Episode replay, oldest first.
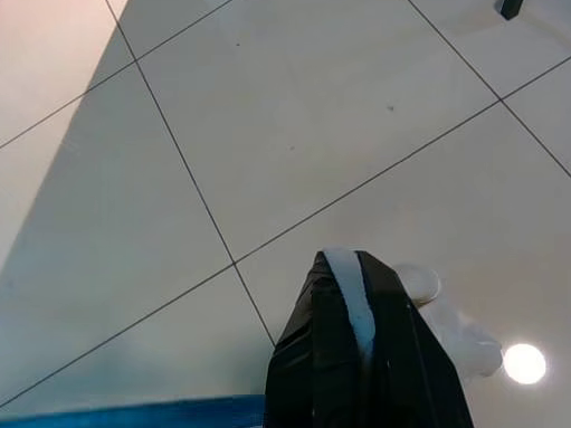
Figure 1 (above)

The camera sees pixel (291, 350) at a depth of 7 cm.
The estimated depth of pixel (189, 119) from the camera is 87 cm.
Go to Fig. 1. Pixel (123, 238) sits 83 cm from the camera.
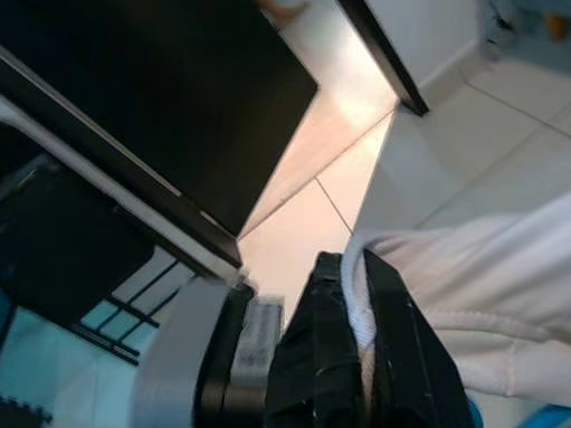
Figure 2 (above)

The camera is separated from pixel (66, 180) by 101 cm.
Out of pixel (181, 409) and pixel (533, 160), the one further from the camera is pixel (533, 160).
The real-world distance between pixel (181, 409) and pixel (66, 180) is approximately 103 cm.
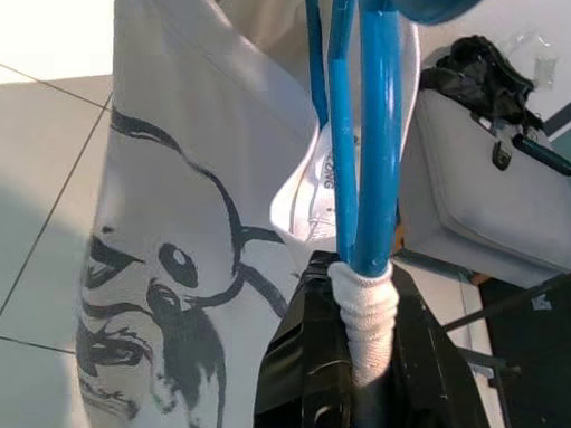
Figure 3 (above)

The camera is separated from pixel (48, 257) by 78 cm.
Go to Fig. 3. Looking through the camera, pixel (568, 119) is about 126 cm away.
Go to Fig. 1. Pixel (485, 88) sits 73 cm from the camera.
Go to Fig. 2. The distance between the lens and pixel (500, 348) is 11 cm.
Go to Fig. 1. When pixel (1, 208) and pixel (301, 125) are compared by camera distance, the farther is pixel (1, 208).
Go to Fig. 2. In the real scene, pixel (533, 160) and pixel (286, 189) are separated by 71 cm, point to point.
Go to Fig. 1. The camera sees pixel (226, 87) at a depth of 86 cm.
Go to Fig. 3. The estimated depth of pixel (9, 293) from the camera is 73 cm.
